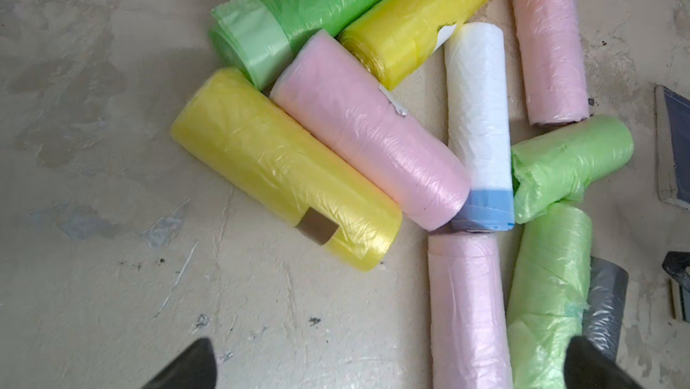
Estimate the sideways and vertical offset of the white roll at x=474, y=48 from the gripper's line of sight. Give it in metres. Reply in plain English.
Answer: Needs 0.062 m right and 0.031 m up to point at the white roll at x=474, y=48.
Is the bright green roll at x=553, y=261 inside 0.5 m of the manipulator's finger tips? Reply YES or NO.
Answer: YES
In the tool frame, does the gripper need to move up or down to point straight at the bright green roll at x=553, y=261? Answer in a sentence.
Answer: For pointing at the bright green roll at x=553, y=261, the required vertical shift in the gripper frame is down.
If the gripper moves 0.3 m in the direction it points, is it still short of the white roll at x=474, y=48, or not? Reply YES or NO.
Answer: NO
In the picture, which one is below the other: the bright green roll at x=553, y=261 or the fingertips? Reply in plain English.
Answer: In the picture, the fingertips are below the bright green roll at x=553, y=261.
